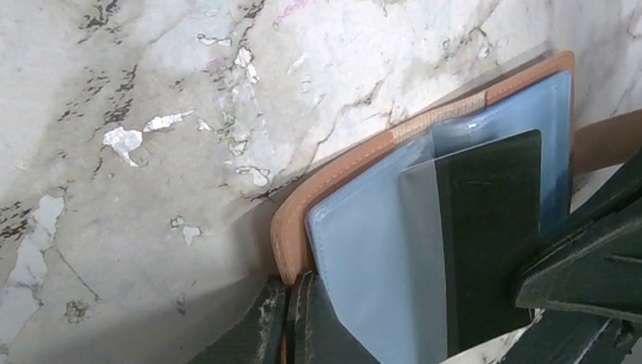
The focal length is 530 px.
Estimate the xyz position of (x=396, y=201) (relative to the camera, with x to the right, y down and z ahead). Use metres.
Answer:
(0.023, 0.006, 0.163)

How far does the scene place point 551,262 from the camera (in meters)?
0.191

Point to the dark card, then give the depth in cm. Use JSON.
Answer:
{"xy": [484, 238], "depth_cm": 18.7}

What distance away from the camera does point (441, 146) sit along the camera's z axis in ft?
0.577

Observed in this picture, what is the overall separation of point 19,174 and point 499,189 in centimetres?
14.4

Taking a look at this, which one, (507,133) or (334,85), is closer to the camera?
(334,85)

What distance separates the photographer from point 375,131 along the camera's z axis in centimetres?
16.5

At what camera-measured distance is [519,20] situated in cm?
20.5

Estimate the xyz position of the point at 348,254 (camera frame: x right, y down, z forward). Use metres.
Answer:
(0.008, 0.021, 0.152)

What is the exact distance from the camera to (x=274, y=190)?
0.474 ft

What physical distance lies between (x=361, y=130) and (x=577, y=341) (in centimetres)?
24.0

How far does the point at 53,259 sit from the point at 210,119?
46 mm

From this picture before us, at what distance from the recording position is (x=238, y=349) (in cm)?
8.9

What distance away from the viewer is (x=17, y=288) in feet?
0.347

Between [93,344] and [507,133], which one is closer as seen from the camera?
[93,344]

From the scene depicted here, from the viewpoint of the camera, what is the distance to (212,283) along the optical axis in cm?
13.7

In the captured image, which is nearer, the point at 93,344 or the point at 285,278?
the point at 93,344

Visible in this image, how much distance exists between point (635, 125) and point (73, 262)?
22.9 centimetres
